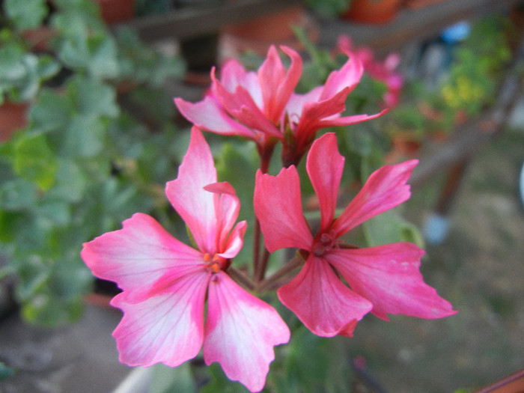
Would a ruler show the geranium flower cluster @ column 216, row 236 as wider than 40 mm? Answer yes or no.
Yes.
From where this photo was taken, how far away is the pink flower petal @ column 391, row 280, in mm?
Somewhere near 105 mm.
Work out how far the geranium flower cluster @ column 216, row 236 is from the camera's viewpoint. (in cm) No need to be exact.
It's roughly 11 cm from the lens.
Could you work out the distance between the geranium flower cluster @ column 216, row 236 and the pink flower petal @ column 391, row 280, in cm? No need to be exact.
It's about 3 cm.
